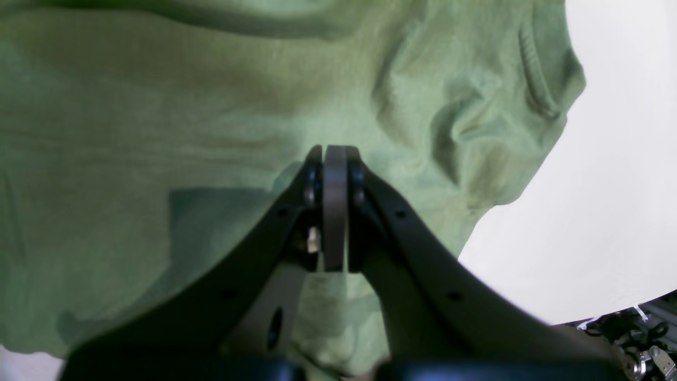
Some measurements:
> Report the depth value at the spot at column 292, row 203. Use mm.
~83 millimeters
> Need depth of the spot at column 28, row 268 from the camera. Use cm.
~12.3 centimeters
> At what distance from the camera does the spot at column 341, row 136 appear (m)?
~0.159 meters
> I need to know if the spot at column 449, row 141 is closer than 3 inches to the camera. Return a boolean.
false
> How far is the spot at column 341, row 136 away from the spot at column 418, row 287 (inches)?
~4.4 inches
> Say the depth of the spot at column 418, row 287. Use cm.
~5.9 centimeters
